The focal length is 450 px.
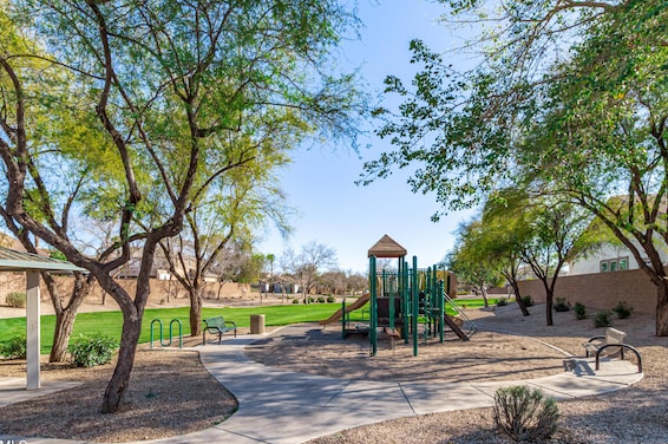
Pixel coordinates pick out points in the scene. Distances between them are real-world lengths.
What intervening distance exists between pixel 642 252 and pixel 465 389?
28.3 metres

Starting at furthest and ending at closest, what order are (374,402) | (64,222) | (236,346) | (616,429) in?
(236,346) → (64,222) → (374,402) → (616,429)

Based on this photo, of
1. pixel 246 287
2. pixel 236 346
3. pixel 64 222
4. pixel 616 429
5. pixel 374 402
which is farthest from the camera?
pixel 246 287

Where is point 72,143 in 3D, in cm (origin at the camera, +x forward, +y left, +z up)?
(1018, 602, 181)

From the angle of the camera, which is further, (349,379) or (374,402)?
(349,379)

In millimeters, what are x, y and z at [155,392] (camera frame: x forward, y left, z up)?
(7721, 3094, -2946)

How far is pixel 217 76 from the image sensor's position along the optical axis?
720 cm

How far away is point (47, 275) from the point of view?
10513 millimetres

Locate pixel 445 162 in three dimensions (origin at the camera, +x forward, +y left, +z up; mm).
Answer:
(8947, -2195, 1178)

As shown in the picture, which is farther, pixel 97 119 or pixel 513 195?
pixel 513 195

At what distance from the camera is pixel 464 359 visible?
11.3m

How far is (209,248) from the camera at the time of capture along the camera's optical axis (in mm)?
18400

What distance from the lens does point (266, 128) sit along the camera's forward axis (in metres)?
10.8

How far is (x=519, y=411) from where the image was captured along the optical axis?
16.8ft

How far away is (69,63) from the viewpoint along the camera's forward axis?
816 centimetres

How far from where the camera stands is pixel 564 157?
26.1 feet

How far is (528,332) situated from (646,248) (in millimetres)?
6362

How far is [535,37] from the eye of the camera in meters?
8.76

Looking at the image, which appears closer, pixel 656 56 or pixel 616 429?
pixel 616 429

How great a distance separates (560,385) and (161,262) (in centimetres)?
5636

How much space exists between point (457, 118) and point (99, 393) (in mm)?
8191

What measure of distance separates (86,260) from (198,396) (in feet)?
9.42

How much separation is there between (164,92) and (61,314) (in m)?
6.49
